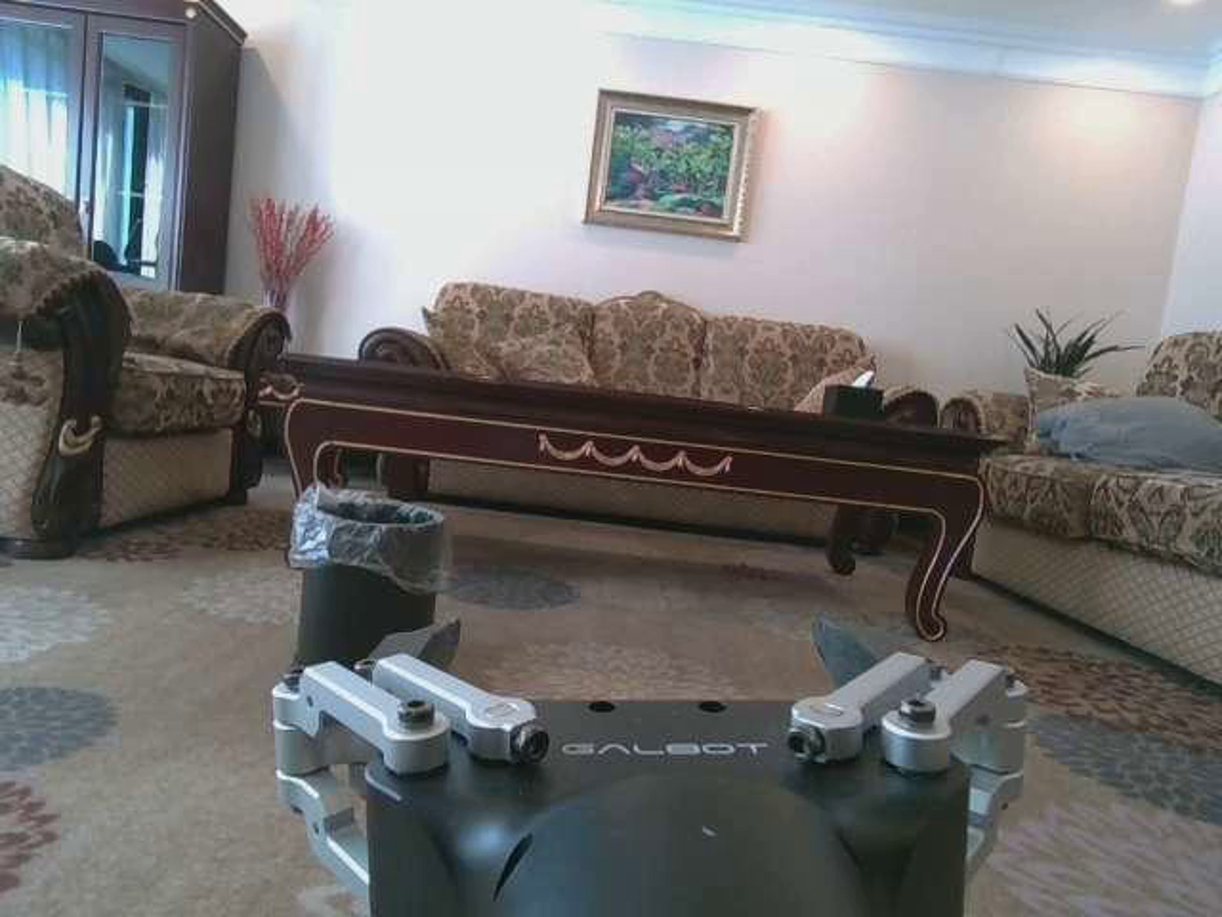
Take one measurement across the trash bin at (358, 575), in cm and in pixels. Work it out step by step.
Physical span ≈ 22.0 cm
Edge pixels: (304, 575), (447, 575)
Span in pixels = 447 − 304 = 143 px
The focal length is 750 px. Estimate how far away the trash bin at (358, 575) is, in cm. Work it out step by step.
Depth = focal length × physical span / span in pixels = 750 × 22.0 / 143 = 115.4 cm
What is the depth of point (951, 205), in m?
3.745
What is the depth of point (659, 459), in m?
1.765
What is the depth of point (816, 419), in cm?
171.3
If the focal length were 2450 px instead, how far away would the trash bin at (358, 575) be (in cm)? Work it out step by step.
Depth = focal length × physical span / span in pixels = 2450 × 22.0 / 143 = 376.9 cm
